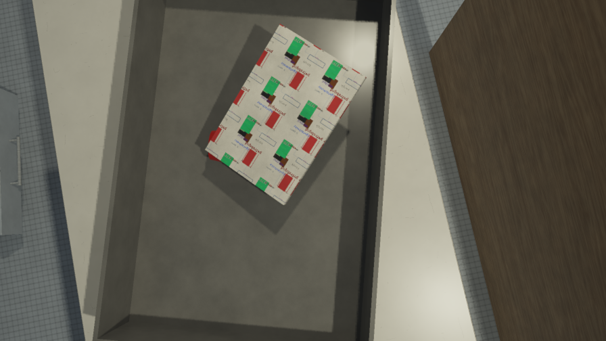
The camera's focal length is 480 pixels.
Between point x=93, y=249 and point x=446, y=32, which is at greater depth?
Point x=446, y=32
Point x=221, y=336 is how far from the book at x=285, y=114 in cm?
About 36.3 centimeters
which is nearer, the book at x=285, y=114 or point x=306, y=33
The book at x=285, y=114
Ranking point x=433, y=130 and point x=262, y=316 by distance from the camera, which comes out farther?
Point x=433, y=130
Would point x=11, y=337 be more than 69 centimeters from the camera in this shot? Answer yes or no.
Yes
